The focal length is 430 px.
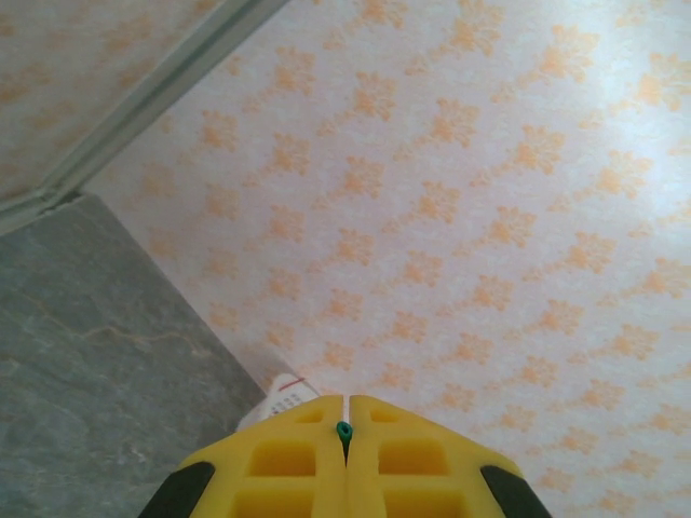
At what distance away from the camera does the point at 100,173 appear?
592 mm

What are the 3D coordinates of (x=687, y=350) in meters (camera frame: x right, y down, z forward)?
(0.433, 0.113, 0.525)

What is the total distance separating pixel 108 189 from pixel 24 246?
14.5 centimetres

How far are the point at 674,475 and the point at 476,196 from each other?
20.40 inches

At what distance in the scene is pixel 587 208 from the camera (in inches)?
18.78

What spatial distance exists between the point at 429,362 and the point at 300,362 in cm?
20.0

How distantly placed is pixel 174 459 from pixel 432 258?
1.358ft

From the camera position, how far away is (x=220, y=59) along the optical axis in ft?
1.590

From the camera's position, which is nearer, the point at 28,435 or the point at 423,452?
the point at 423,452

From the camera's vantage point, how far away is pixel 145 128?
54.5 centimetres

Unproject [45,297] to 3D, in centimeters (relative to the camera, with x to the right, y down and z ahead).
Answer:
(-34.1, 4.3, 48.8)

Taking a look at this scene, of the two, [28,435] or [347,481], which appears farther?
[28,435]

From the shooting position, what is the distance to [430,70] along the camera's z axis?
449mm

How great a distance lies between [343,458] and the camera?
66mm

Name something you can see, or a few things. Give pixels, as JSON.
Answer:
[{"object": "green cable", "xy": [344, 431]}]

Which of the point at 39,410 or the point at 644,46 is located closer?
the point at 644,46

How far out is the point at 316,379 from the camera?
2.232 ft

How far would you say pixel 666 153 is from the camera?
17.17 inches
